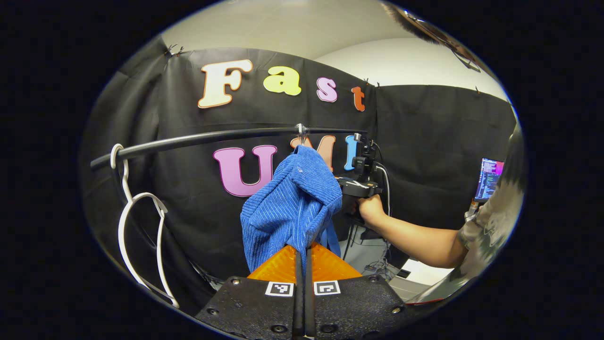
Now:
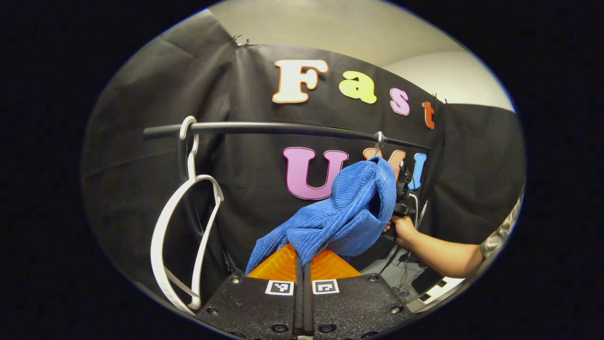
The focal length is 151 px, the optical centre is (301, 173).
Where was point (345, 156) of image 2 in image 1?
[273, 149]
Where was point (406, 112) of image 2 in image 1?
[333, 99]
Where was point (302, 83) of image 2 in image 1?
[226, 85]
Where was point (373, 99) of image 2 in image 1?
[298, 90]
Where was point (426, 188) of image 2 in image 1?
[364, 167]
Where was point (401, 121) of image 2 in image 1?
[329, 108]
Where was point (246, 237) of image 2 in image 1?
[202, 243]
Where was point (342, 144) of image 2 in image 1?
[269, 139]
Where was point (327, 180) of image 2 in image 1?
[260, 175]
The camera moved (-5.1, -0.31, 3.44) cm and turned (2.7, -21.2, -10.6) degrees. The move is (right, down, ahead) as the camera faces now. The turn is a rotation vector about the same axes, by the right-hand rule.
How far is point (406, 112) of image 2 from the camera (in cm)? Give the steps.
In image 1: (333, 99)
Lens distortion: too large to triangulate
Estimated depth ≈ 73.2 cm
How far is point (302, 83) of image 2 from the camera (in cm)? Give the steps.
In image 1: (226, 85)
Lens distortion: too large to triangulate
Estimated depth ≈ 59.0 cm
